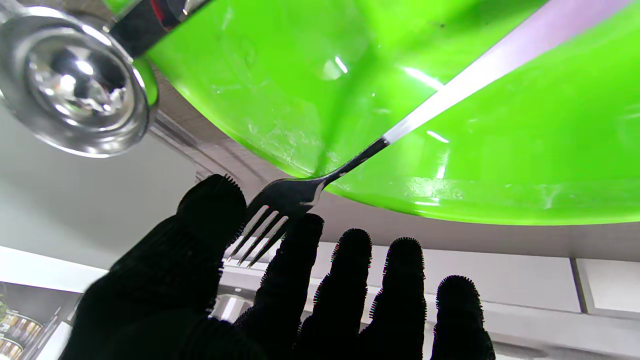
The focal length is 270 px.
How far does the point at [335, 120] lie from the point of view of this shot? No need to be exact.
Answer: about 106mm
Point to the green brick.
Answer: not in the image
Give me the direct distance from the point at [254, 98] to the point at [296, 95]. No need to be exact.
Answer: about 16mm
Point to the green plate, then give the depth in millimetres.
Answer: [393, 87], 105mm
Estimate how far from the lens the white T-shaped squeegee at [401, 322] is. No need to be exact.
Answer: not visible
